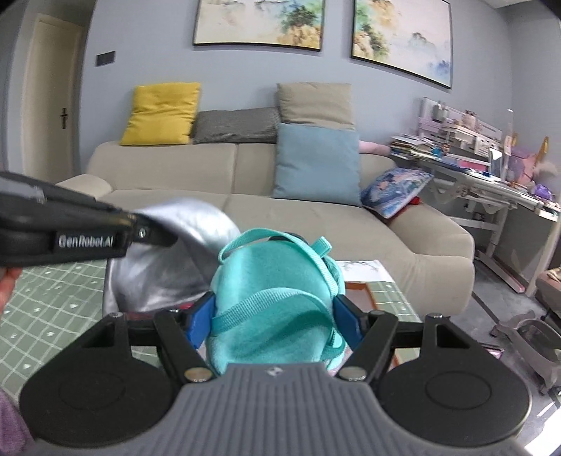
For this image, determine the depth of the spot at column 490, row 256. Report lengths in feet. Return JSON. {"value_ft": 5.3}
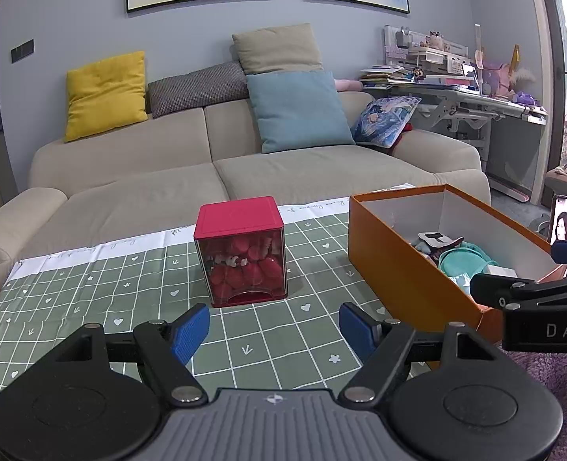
For this image, determine the depth of the spot at column 190, row 101. Report lengths in feet. Return JSON. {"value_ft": 4.0}
